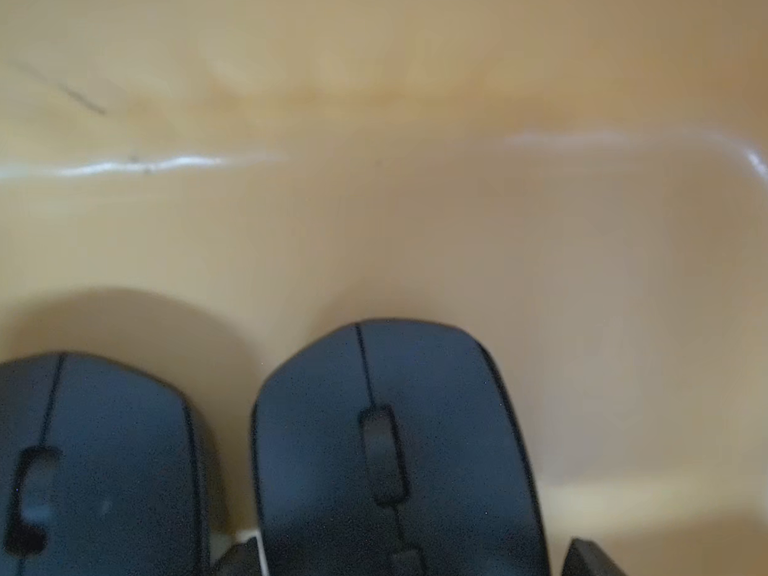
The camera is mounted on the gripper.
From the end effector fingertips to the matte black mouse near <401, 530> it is 1.7 cm.
